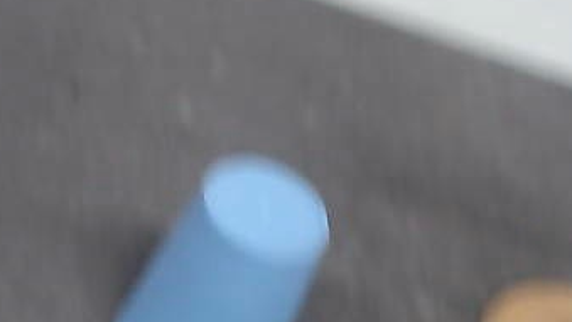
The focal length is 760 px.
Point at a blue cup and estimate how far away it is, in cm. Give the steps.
Location: (208, 316)
Edges: (151, 258), (295, 320)
Apparent span = √((295 − 151)² + (320 − 258)²) = 157 px
True span ≈ 7.3 cm
Depth = focal length × true span / apparent span = 760 × 7.3 / 157 = 35.3 cm
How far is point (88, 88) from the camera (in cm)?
51.8
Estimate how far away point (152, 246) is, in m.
0.44
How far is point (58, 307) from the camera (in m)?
0.39
